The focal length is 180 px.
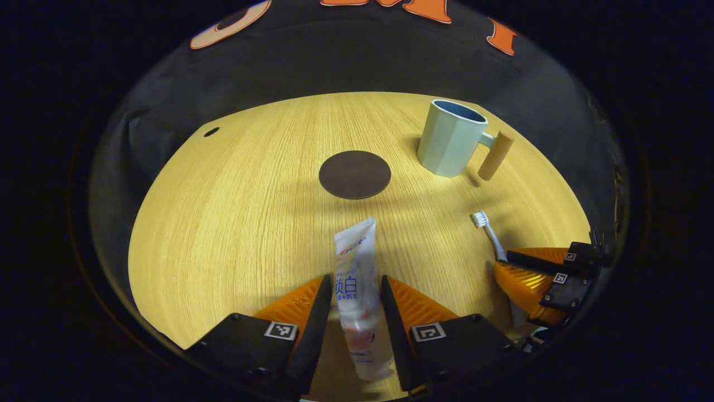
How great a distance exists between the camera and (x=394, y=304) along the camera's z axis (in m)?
0.099

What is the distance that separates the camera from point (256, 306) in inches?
4.63

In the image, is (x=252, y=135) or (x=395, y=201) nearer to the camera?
(x=395, y=201)

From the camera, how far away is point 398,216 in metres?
0.179

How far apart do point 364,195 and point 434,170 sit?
10.4 centimetres

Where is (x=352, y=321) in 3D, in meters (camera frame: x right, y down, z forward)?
(-0.003, 0.093, 0.100)

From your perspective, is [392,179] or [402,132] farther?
[402,132]

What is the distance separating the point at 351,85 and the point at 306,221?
1.437 ft

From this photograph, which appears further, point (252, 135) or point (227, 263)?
point (252, 135)

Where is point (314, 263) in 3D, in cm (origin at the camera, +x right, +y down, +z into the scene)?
(-3.8, 6.0, 14.8)

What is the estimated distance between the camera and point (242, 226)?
0.554 feet

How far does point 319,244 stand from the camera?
0.160 m

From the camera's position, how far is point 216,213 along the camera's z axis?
0.584 ft

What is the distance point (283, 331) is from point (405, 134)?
0.328 metres

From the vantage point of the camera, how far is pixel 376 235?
16.5 centimetres

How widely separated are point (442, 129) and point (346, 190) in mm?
137

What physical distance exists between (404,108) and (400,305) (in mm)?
449

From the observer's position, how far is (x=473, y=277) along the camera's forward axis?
0.440 ft

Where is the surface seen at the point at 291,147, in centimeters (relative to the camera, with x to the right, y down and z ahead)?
(-10.3, -10.2, 25.5)

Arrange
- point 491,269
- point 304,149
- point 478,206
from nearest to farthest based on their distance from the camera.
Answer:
point 491,269 < point 478,206 < point 304,149

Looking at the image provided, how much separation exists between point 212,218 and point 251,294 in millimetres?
124

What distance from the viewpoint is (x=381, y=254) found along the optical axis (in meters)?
0.153

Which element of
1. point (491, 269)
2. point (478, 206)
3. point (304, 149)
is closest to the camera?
point (491, 269)
